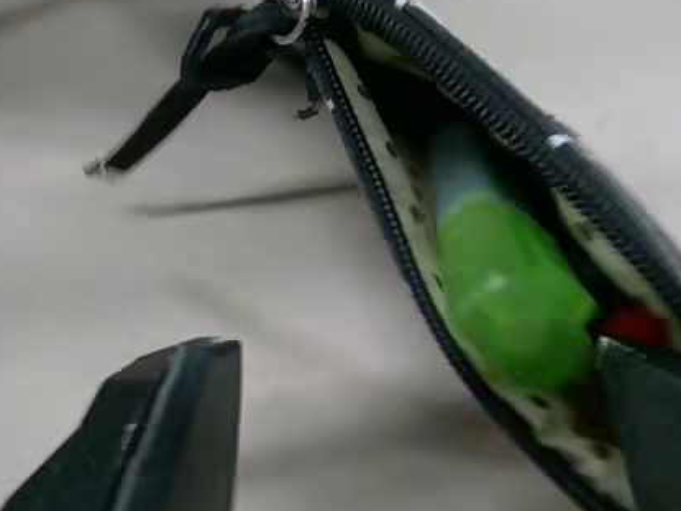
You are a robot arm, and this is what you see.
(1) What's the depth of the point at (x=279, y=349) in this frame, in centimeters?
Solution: 18.1
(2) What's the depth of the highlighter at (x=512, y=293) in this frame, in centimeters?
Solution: 10.8
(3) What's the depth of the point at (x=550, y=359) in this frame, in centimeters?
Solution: 10.7
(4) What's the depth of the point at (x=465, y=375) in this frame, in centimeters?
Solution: 11.9
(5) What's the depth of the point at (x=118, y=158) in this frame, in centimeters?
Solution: 18.3
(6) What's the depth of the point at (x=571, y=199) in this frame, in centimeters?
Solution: 10.3
